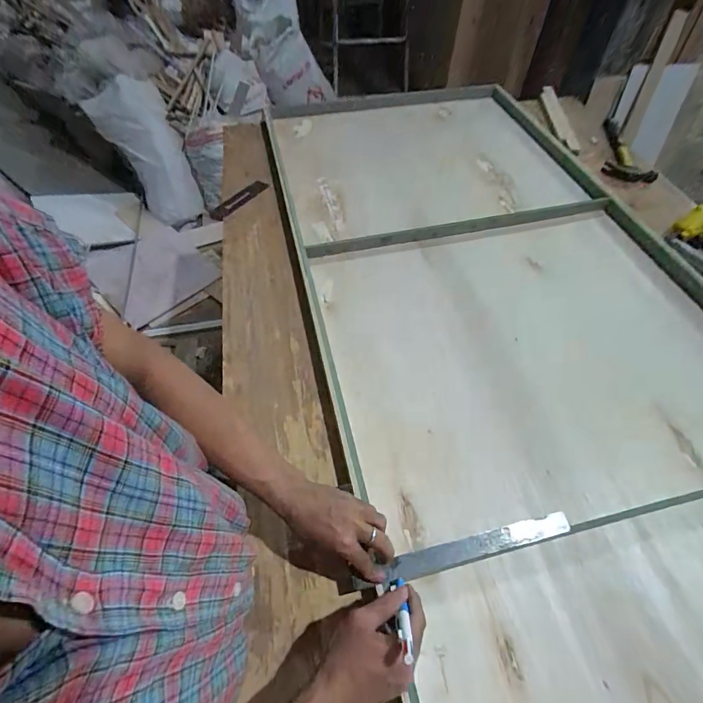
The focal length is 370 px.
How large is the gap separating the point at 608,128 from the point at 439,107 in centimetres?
50.6

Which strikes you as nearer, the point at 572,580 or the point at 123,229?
the point at 572,580

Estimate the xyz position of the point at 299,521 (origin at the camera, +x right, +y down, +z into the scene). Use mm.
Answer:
(-64, 208, 459)

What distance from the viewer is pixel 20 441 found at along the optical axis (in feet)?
0.532

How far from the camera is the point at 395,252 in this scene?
2.882ft

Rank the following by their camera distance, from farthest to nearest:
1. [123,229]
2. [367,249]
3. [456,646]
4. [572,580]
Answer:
[123,229] > [367,249] > [572,580] > [456,646]

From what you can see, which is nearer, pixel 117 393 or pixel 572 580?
pixel 117 393

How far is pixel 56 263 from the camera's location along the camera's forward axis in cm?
26.2

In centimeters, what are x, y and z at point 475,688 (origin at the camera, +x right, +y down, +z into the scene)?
(14.9, 40.4, 44.9)

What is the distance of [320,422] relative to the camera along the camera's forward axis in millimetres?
647

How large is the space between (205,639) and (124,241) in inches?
95.92

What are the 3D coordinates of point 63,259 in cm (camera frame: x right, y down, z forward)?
(-21.0, -6.7, 27.3)

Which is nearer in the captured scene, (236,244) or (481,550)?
(481,550)

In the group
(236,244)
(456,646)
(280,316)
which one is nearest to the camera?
(456,646)

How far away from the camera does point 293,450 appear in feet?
2.089

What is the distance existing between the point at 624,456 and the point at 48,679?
69.2cm

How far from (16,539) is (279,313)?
0.650 meters

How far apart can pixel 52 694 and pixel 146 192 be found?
8.668 feet

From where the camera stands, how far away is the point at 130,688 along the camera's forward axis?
20.1cm

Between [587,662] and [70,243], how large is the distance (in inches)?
28.18

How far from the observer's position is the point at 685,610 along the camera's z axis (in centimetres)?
49.1

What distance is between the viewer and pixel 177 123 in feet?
7.162

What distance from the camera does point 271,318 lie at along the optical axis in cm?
77.8
